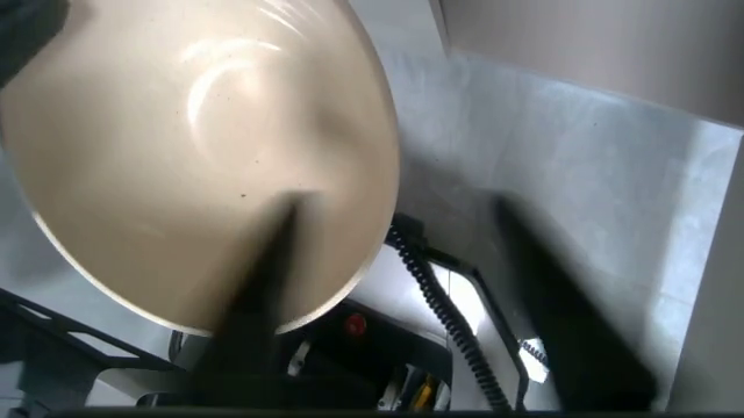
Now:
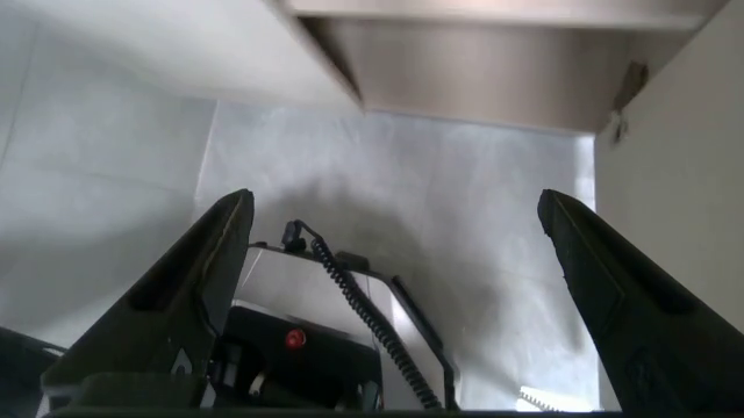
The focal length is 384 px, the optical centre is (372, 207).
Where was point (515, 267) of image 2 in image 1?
[586, 257]
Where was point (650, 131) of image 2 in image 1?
out of view
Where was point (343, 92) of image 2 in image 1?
[439, 33]
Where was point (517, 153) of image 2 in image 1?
[619, 127]
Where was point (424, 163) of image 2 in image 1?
[501, 121]
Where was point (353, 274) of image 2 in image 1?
[429, 272]
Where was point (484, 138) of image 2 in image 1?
[581, 101]
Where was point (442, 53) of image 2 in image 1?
out of view
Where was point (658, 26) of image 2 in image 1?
out of view
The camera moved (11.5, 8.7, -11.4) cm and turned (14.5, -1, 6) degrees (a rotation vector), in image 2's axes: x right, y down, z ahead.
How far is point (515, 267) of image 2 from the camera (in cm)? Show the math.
Match in image 1: (586, 257)
Lens distortion: small
Corrected for the turn = (586, 257) rotated by (-14.5, 1, -6) degrees = (618, 337)
Parallax in x = 618 − 515 = 103 px
Pixels from centre = 618 − 372 = 246 px
Depth = (focal length × move right − pixels from centre × move ahead) ÷ parallax = (384 × 11.5 − 246 × (-11.4)) ÷ 103 = (4416 − (-2804.4)) ÷ 103 = 7220.4 ÷ 103 = 70.1 cm
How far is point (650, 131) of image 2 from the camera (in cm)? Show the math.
Match in image 1: out of view, so can't triangulate
Depth by eye ≈ 38.6 cm
